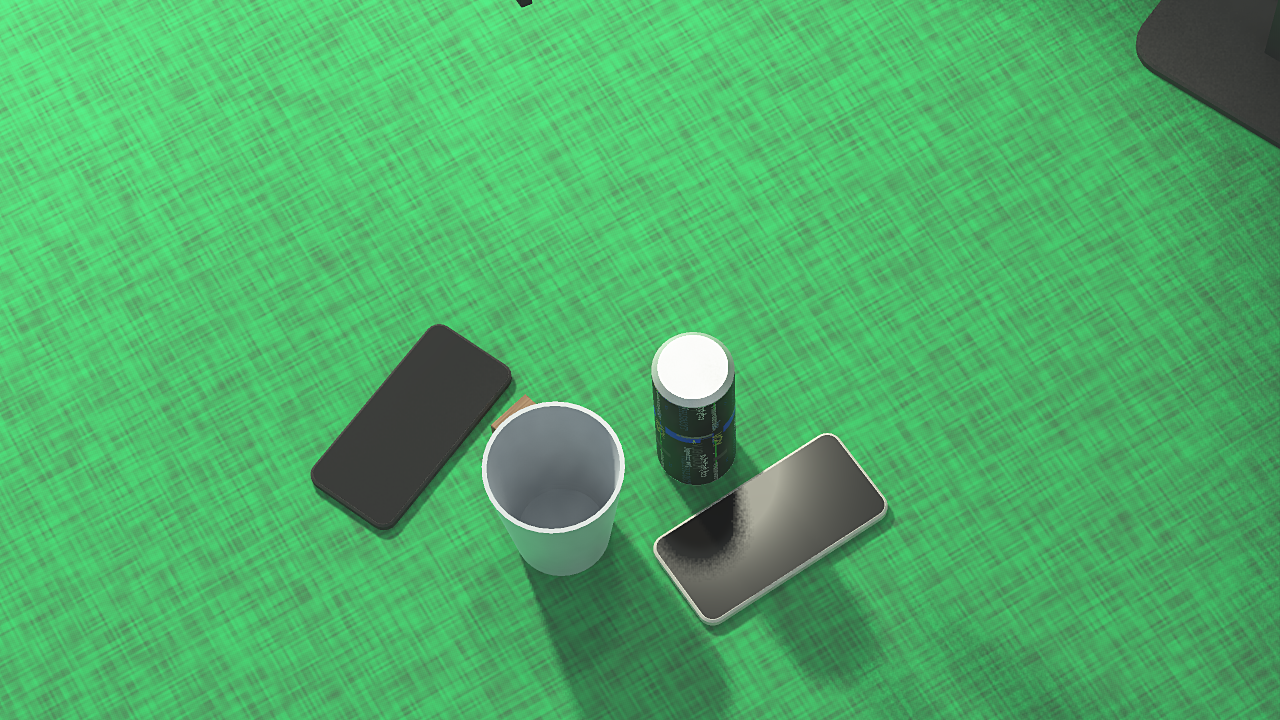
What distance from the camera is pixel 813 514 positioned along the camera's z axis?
223.8 cm

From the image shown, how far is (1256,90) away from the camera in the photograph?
7.746ft

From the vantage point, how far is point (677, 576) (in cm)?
222.3

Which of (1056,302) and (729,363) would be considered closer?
(729,363)

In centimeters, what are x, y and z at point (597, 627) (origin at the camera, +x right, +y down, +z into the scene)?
(-2.8, 17.5, 221.8)

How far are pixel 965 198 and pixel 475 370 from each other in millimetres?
361

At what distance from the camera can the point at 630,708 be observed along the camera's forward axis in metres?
2.194

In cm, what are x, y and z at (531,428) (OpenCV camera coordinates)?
(-7.0, 4.4, 218.6)

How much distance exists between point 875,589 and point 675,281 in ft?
0.862

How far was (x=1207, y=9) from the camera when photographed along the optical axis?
2390 millimetres

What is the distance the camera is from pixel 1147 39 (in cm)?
238.1

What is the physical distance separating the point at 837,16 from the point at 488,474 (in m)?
0.470

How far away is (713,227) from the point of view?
2.341 meters

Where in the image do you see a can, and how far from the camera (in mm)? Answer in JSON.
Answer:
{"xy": [694, 408], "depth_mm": 2142}

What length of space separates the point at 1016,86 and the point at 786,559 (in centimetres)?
39.6

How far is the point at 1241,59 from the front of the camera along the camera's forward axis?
237.2 cm

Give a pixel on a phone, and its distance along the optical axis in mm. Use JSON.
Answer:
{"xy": [411, 426], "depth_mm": 2275}
